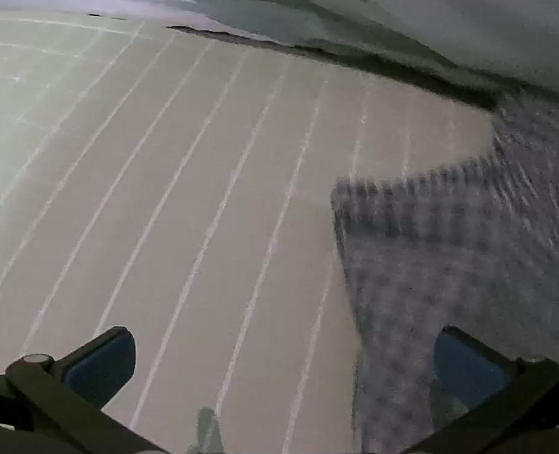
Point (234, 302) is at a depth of 241 mm.
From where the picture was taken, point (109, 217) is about 263 mm away.
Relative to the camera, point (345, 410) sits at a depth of 212 mm.
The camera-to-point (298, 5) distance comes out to 365 mm.
